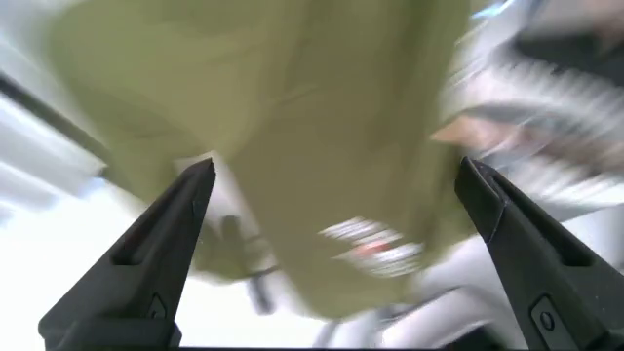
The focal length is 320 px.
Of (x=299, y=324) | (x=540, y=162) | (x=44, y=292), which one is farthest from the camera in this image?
(x=44, y=292)

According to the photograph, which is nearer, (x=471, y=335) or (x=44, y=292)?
(x=471, y=335)

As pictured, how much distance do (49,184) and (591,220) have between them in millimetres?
2038

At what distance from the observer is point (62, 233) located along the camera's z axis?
1.362m

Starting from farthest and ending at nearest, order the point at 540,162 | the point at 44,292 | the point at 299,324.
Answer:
the point at 44,292
the point at 299,324
the point at 540,162

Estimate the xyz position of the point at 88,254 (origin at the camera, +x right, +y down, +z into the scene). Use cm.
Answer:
(-92.1, 33.0, 129.4)

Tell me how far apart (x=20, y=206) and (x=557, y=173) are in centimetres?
187.1

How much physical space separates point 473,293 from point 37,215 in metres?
1.720

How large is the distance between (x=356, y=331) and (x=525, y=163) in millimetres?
699

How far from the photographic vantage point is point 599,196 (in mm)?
722

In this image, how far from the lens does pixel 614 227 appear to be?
1045 millimetres

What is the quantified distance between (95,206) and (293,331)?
105.1 centimetres

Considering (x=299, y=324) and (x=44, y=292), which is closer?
(x=299, y=324)

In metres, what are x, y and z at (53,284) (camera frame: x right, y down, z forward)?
(-1.039, 0.440, 1.259)

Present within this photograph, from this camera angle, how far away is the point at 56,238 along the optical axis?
1.356m

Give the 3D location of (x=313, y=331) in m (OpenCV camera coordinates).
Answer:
(0.010, 0.513, 1.038)

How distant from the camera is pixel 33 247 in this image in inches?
53.24

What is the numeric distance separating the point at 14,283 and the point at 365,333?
142.5 centimetres

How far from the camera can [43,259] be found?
131.6cm

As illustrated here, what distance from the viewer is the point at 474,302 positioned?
0.792 m

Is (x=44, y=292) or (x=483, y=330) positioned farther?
(x=44, y=292)

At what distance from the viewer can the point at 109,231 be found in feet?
4.351

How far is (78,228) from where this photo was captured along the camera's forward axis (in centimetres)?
136.2
